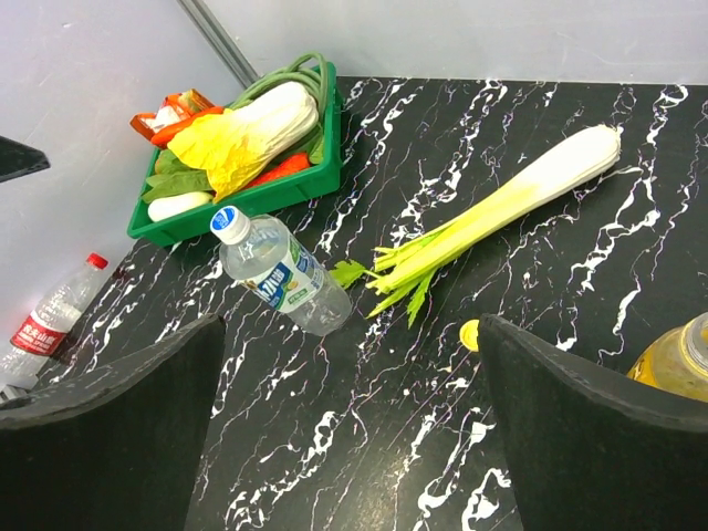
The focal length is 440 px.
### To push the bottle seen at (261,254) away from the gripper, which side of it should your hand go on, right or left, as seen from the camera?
right

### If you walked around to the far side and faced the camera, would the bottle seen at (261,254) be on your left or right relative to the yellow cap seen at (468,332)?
right

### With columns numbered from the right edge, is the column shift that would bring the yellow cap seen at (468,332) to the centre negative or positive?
positive

